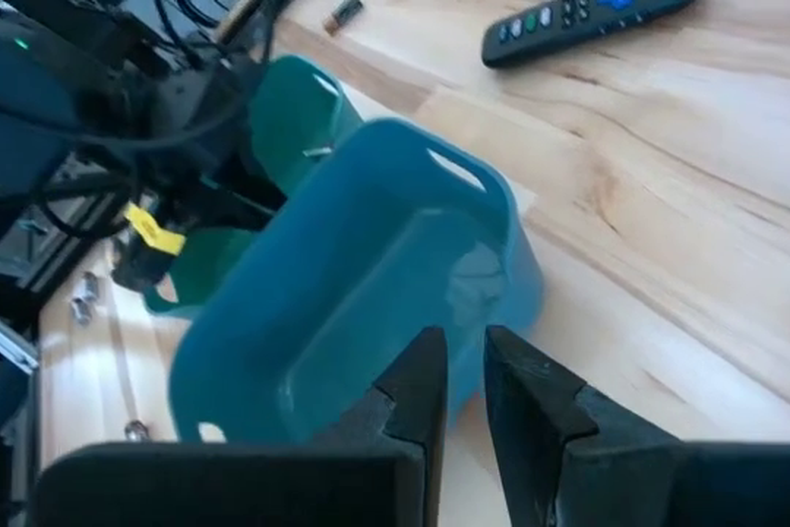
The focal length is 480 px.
Q1. Forward distance along the approach axis, fingertips to the remote at pixel <563, 22>? Answer in m. Just the number.
A1. 0.248

Q2. how far up or down should you move the gripper, in its own frame, to line up on the remote at pixel <563, 22>? Answer in m. Just the number. Use signs: + is down.
A2. -0.098

Q3. right shift needed to reach the remote at pixel <563, 22>? (Y/N)
A3. Y

